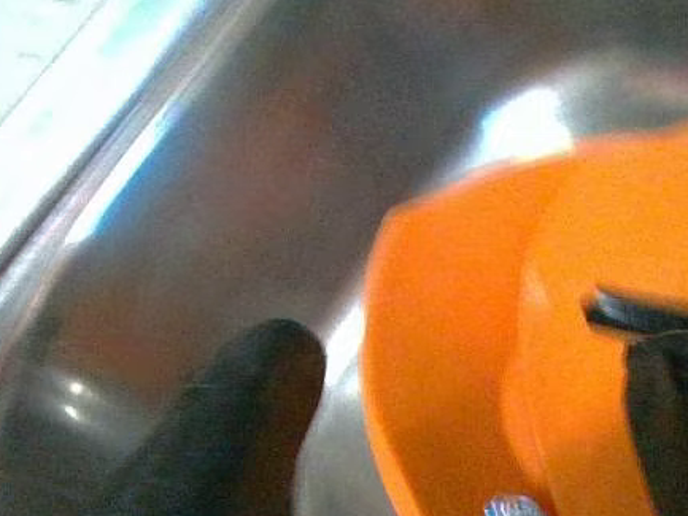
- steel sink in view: Yes
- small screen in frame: No
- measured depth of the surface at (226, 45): 10.9 inches
